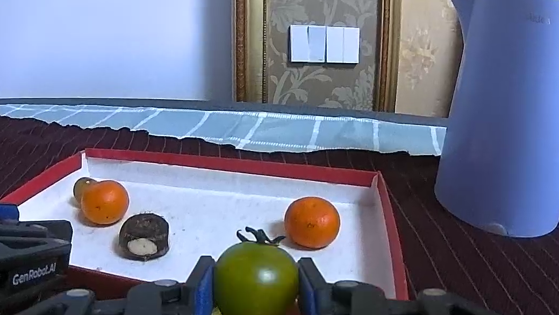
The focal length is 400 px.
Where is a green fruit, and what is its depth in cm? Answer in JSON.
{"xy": [255, 281], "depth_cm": 12.5}
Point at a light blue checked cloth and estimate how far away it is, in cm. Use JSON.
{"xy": [258, 131], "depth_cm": 58.8}
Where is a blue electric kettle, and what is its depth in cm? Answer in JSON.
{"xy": [515, 155], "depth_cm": 30.3}
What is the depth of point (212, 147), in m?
0.512
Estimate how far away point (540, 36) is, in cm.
26.3
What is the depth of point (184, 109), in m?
0.705
